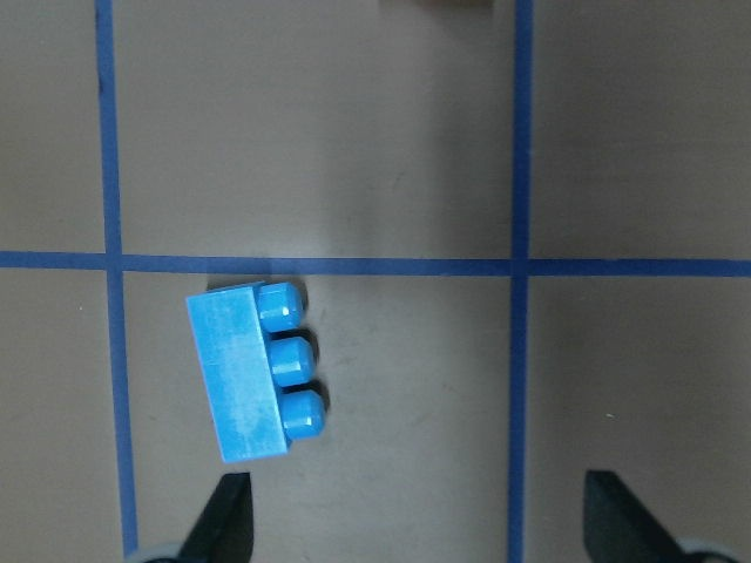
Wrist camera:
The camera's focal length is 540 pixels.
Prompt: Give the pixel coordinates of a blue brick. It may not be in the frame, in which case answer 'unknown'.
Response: (x=241, y=377)

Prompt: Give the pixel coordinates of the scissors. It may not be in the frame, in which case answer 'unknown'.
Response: unknown

